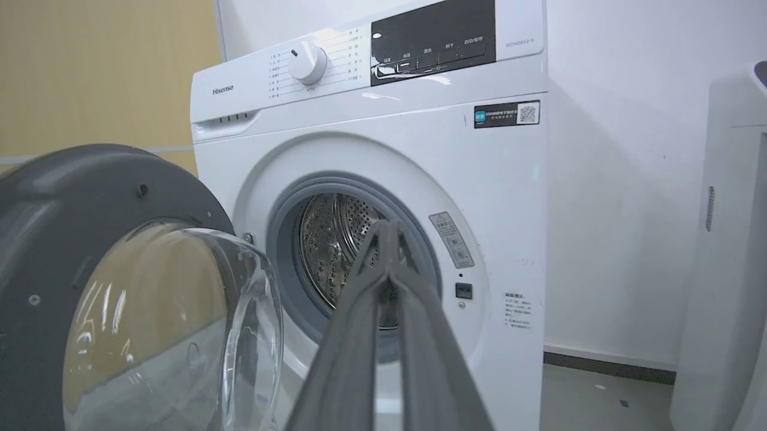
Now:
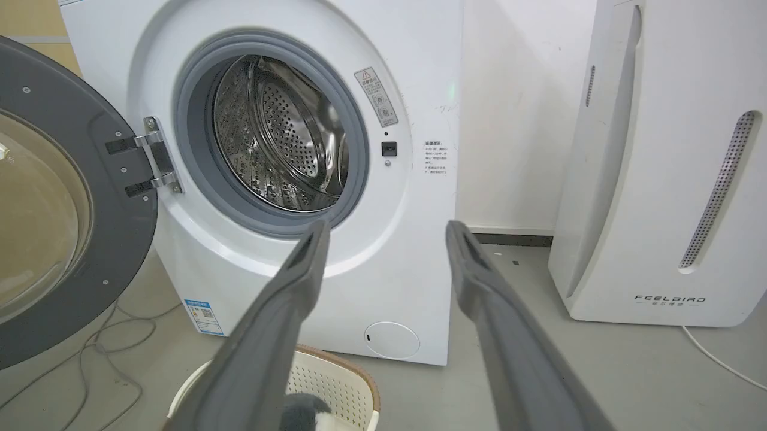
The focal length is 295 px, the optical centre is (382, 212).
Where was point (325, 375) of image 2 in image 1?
out of view
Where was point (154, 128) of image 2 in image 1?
[250, 242]
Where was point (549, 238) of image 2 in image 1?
[670, 374]
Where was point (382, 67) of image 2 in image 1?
[457, 215]
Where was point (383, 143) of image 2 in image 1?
[458, 284]
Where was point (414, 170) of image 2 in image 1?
[492, 320]
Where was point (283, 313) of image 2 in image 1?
on the gripper
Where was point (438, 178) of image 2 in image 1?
[522, 333]
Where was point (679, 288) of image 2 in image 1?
out of view
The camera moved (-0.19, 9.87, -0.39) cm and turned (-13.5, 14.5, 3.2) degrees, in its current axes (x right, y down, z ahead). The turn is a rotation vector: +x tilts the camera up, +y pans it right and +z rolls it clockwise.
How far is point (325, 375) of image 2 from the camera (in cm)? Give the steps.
Match in image 1: out of view, so can't triangulate
Depth ≈ 51.7 cm
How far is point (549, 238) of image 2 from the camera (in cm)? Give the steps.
Match in image 1: (670, 374)
Lens distortion: too large to triangulate
Depth ≈ 95.9 cm
